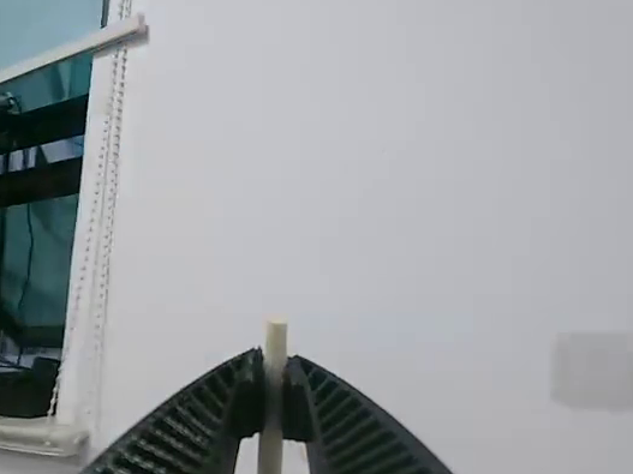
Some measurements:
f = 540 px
**Question:** How far is pixel x=496, y=357 from me, looking through this camera in inches?
**Answer:** 17.8 inches

**Question:** Relative to the camera, is pixel x=542, y=412 nearer than pixel x=484, y=55? Yes or no?
**Answer:** yes

**Question:** What is the depth value of pixel x=25, y=150 in inches?
**Answer:** 46.7 inches

**Question:** Can you see whether pixel x=584, y=70 or pixel x=72, y=129 is farther from the camera?
**Answer:** pixel x=72, y=129

**Question:** Estimate depth: pixel x=212, y=333. Report lengths in inches.
**Answer:** 24.1 inches

